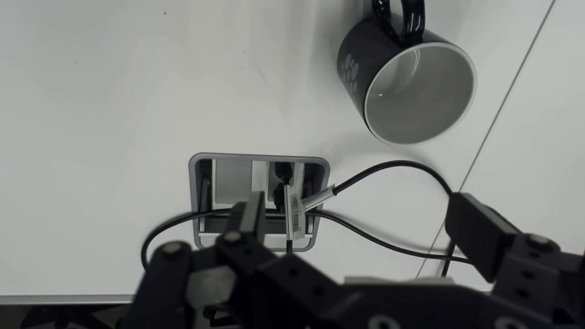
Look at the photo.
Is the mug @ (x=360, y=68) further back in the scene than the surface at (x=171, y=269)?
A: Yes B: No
A
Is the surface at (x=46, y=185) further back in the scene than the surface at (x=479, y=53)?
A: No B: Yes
B
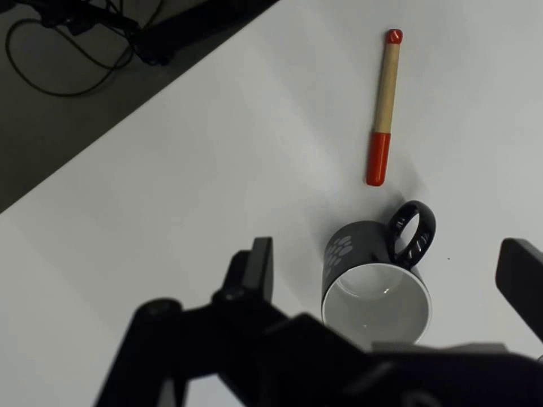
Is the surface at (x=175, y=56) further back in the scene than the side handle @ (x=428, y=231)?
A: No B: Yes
B
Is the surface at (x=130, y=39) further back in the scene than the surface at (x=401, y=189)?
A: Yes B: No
A
